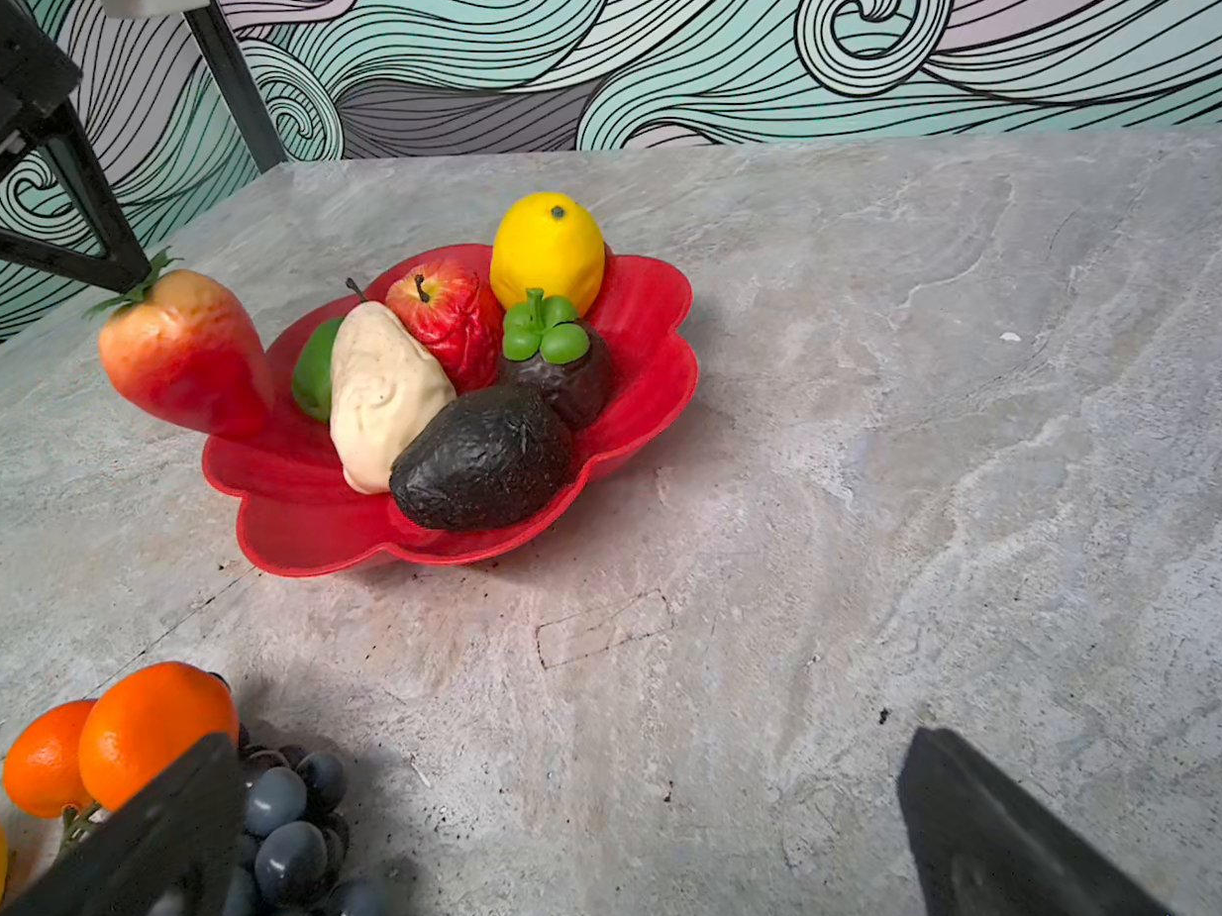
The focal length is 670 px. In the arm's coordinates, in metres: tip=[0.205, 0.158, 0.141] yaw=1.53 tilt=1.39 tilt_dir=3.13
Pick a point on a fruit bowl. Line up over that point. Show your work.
Fruit bowl: pixel (302, 522)
Spot straight below the gripper: below the picture
Gap right in the picture ≈ -0.144 m
Gap up in the picture ≈ 0.165 m
Picture right, in the arm's axes = (cos(yaw), sin(yaw)) = (cos(1.53), sin(1.53)) = (0.041, 0.999)
Picture up, in the arm's axes = (-sin(yaw), cos(yaw)) = (-0.999, 0.041)
Move = gap right × picture right + gap up × picture up = -0.144 × (0.041, 0.999) + 0.165 × (-0.999, 0.041) = (-0.171, -0.137) m
Goal = tip + move = (0.205, 0.158) + (-0.171, -0.137) = (0.034, 0.021) m
Distance to move = √((-0.171)² + (-0.137)²) = 0.219 m
Lined up to begin with (within 0.02 m)? 0.219 ≥ 0.02, so no
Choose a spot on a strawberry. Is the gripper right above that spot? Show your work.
Strawberry: pixel (185, 356)
Spot straight below the gripper: below the picture
Gap right in the picture ≈ -0.165 m
Gap up in the picture ≈ 0.182 m
Picture right, in the arm's axes = (cos(yaw), sin(yaw)) = (cos(1.53), sin(1.53)) = (0.041, 0.999)
Picture up, in the arm's axes = (-sin(yaw), cos(yaw)) = (-0.999, 0.041)
Move = gap right × picture right + gap up × picture up = -0.165 × (0.041, 0.999) + 0.182 × (-0.999, 0.041) = (-0.189, -0.157) m
Goal = tip + move = (0.205, 0.158) + (-0.189, -0.157) = (0.016, 0.001) m
Distance to move = √((-0.189)² + (-0.157)²) = 0.246 m
Lined up (within 0.02 m)? 0.246 ≥ 0.02, so no
